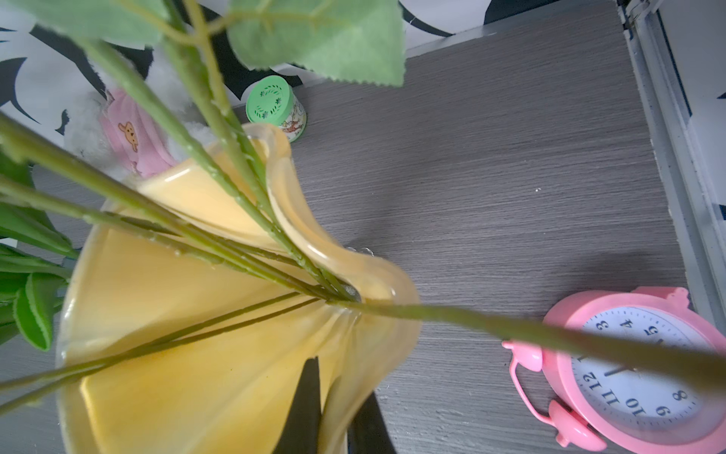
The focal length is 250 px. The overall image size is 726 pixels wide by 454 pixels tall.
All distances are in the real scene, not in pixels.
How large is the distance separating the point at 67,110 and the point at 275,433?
25.65 inches

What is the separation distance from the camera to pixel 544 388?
0.744ft

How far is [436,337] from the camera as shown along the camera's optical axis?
0.265 meters

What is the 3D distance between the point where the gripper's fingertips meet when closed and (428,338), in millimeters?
200

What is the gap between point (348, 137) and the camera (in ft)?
1.142

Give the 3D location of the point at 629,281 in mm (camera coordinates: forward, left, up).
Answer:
(222, -246, -43)

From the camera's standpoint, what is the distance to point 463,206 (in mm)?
281

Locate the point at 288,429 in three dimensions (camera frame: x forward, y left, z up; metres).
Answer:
(0.063, 0.015, -0.047)

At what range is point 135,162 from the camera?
0.395 metres

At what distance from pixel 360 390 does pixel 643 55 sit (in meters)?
0.411

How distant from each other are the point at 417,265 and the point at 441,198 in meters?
0.077

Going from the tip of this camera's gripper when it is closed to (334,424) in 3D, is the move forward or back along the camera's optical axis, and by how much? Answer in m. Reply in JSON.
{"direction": "back", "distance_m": 0.029}

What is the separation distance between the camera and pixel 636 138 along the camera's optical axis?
9.53 inches

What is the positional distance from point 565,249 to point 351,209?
0.739 feet

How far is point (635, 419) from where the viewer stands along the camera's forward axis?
0.186m

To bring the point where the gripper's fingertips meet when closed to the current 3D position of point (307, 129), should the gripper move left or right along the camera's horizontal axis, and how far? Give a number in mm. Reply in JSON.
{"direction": "left", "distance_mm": 63}

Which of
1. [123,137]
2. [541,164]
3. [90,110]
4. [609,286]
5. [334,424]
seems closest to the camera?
[334,424]

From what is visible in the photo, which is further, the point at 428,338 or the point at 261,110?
the point at 261,110

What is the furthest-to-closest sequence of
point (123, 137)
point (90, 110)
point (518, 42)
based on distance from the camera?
1. point (90, 110)
2. point (123, 137)
3. point (518, 42)

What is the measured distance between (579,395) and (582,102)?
0.260 meters

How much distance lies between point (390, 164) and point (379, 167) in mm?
13

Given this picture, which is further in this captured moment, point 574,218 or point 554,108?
point 554,108

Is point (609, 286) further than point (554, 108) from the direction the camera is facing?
No

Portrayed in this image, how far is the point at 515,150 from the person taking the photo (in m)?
0.275

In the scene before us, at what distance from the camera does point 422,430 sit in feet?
0.834

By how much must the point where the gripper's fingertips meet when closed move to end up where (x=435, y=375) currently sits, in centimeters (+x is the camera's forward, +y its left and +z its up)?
(16.4, -8.8, -8.9)

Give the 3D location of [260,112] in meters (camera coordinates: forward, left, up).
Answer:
(0.337, 0.118, 0.144)
